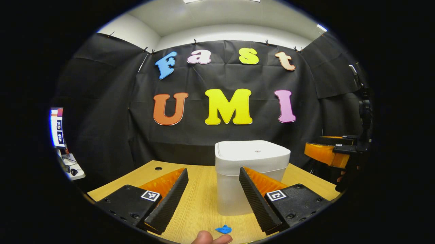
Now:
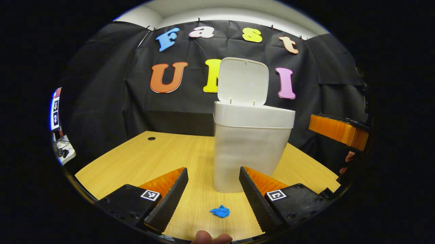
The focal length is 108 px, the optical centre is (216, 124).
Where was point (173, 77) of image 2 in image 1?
[175, 109]
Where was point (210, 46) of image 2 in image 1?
[208, 74]
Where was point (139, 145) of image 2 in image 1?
[147, 174]
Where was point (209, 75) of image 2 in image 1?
[209, 107]
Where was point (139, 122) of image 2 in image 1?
[145, 152]
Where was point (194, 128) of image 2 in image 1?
[199, 159]
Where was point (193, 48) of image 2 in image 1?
[192, 77]
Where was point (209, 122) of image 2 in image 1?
[212, 154]
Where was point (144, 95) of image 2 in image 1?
[148, 125]
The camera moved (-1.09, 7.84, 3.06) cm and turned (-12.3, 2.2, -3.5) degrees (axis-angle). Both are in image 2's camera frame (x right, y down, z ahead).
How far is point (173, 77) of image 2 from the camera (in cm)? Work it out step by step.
Match in image 1: (175, 109)
Lens distortion: too large to triangulate
Depth by eye: about 66.9 cm
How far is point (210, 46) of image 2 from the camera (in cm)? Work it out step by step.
Match in image 1: (208, 74)
Lens distortion: too large to triangulate
Depth by eye: about 62.6 cm
